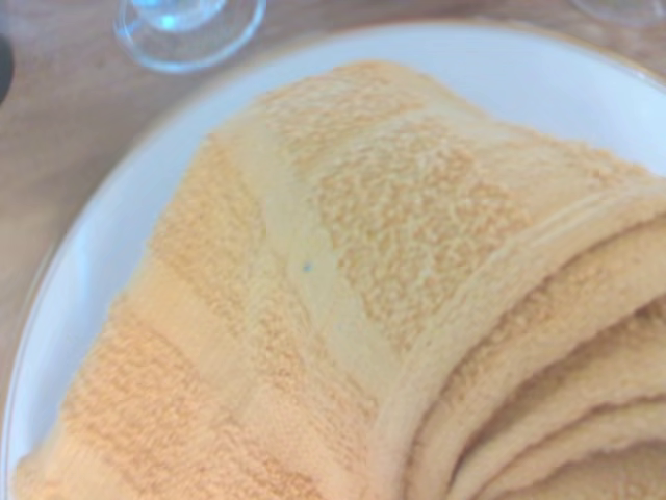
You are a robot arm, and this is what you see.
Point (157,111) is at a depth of 25.5 cm.
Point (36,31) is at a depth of 27.7 cm.
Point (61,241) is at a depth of 23.9 cm.
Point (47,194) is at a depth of 24.9 cm.
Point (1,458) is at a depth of 21.1 cm.
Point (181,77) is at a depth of 26.0 cm.
